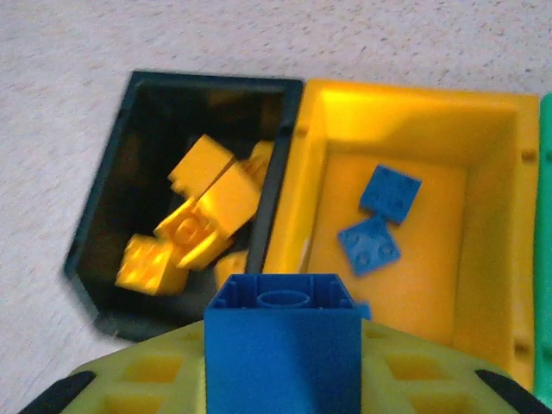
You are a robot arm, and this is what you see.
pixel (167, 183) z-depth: 0.270 meters
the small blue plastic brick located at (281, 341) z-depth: 0.063 meters
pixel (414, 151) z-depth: 0.229 meters
